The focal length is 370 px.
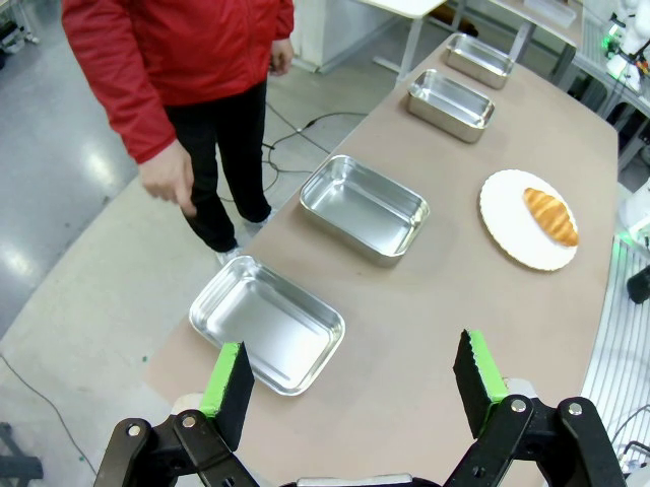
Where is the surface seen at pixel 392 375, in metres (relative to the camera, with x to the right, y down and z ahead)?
(0.093, 0.177, 0.487)

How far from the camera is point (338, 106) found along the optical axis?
201.1 cm

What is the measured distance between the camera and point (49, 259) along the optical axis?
1.452m

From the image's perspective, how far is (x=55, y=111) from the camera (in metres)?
1.917

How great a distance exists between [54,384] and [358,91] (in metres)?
2.230

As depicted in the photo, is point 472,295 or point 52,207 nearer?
point 472,295

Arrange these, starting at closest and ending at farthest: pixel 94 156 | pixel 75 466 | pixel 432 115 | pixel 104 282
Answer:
pixel 432 115 → pixel 75 466 → pixel 104 282 → pixel 94 156

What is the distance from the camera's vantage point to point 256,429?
17.31 inches

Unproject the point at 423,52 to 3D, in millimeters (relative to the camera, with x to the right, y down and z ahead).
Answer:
(717, -1447, 2385)

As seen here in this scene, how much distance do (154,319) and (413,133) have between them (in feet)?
4.026

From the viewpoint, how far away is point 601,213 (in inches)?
26.17

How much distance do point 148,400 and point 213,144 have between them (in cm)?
98.9

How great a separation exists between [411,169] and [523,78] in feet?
1.882

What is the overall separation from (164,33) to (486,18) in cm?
337.6

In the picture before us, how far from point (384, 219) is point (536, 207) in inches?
11.86

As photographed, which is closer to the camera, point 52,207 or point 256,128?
point 256,128

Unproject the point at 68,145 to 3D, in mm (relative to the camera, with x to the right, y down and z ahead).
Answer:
(-1545, -622, 1780)

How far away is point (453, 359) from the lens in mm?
503

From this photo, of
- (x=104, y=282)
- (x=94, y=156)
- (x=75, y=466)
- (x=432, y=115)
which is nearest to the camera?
(x=432, y=115)

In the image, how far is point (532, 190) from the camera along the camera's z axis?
2.092ft

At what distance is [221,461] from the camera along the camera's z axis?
0.076 metres

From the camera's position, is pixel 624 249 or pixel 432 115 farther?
pixel 624 249

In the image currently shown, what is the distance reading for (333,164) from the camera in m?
0.596
